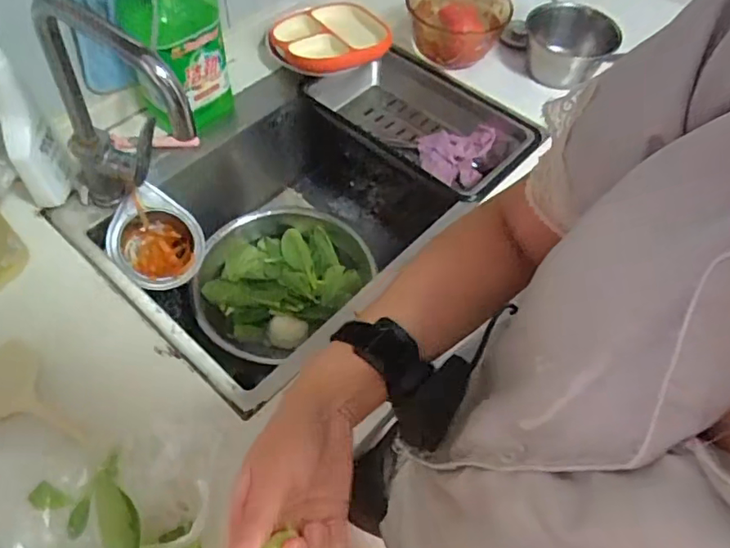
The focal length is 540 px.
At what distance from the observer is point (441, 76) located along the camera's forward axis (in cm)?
93.9

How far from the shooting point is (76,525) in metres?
0.499

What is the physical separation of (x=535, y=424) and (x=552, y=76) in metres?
0.792

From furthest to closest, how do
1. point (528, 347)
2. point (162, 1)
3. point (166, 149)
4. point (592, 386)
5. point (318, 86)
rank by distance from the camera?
point (318, 86) → point (166, 149) → point (162, 1) → point (528, 347) → point (592, 386)

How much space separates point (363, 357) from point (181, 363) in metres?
0.347

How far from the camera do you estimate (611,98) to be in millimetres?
320

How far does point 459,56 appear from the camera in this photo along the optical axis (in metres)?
0.909

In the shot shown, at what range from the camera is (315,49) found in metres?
0.867

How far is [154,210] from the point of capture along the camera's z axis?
2.621 feet

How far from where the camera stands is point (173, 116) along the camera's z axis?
0.531 m

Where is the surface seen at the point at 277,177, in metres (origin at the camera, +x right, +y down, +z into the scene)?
(-0.168, -0.184, 1.029)

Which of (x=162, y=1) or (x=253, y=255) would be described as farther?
(x=253, y=255)

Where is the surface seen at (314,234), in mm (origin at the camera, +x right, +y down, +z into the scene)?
(-90, -70, 957)

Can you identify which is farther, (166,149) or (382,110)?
(382,110)

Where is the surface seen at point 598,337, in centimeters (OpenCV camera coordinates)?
(10.7, 2.9, 25.3)

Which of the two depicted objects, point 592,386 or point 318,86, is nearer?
point 592,386

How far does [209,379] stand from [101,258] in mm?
242

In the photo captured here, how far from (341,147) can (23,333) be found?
0.619 metres

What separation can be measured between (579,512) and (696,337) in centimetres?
10.7

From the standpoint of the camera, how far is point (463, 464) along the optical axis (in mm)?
347

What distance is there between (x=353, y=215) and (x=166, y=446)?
624mm

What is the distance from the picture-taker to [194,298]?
833 millimetres

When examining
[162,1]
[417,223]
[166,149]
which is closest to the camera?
[162,1]
